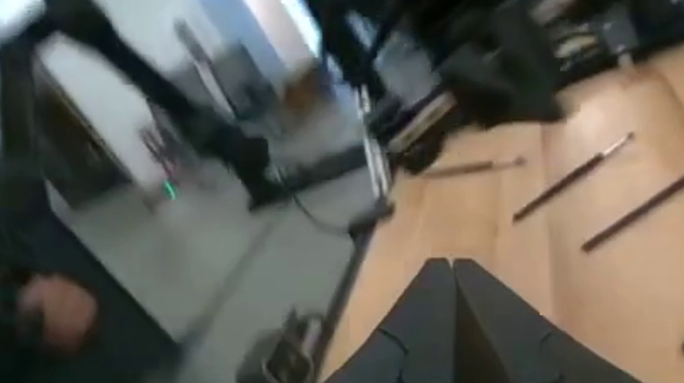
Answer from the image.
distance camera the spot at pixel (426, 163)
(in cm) roughly 38.3 centimeters
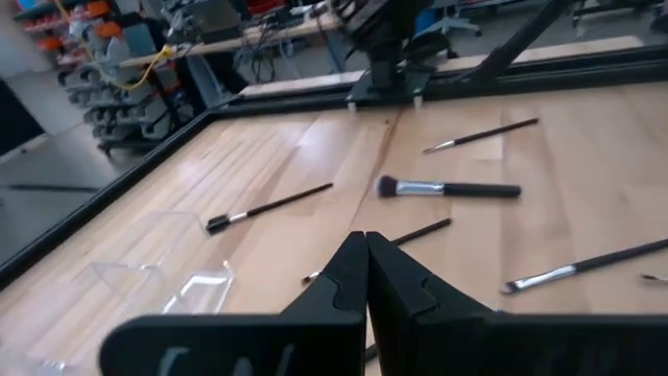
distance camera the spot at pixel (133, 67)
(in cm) roughly 243.7 centimeters
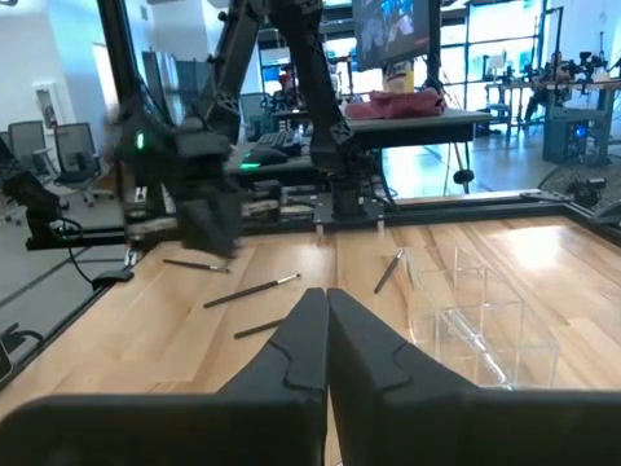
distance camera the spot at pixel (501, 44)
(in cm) roughly 414.0 centimeters
